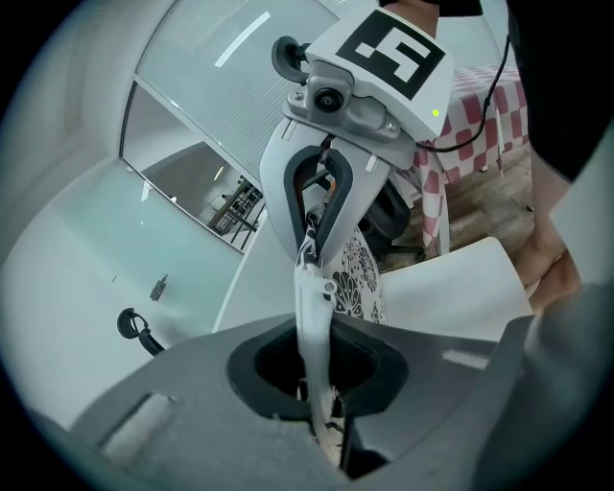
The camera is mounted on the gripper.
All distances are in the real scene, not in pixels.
* **est. distance the spot at pixel (266,126) to the spot at pixel (230,256):** 1.369m
* **the spot at pixel (370,246) distance from viewpoint:** 0.558m
* **distance from the spot at pixel (283,308) to the spot at pixel (370,246):** 0.495m
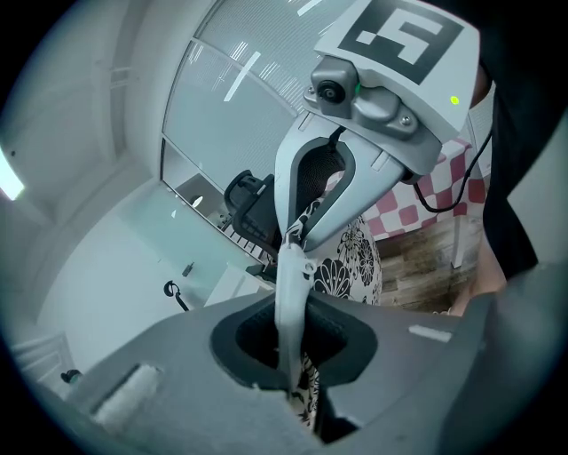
* **est. distance the spot at pixel (319,126) to the spot at pixel (410,242):** 1.189m
* **the spot at pixel (262,227) distance from viewpoint:** 0.754m
* **distance from the spot at pixel (180,216) to the spot at pixel (180,219):** 0.045m
